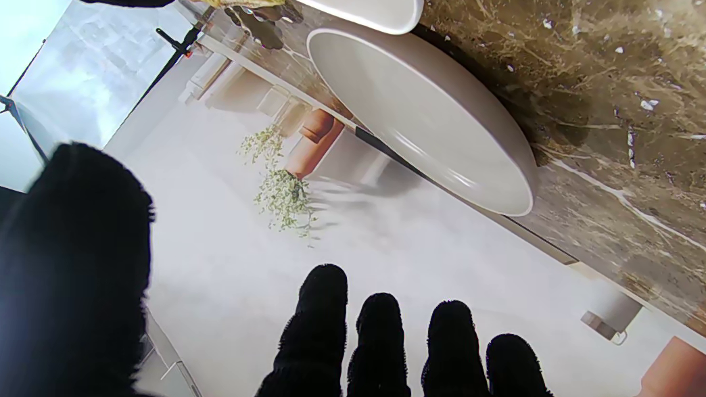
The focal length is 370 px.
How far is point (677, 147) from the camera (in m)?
0.191
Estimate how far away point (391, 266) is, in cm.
70.7
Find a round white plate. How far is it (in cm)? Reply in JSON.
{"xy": [419, 101], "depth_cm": 34.3}
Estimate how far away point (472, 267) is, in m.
0.649
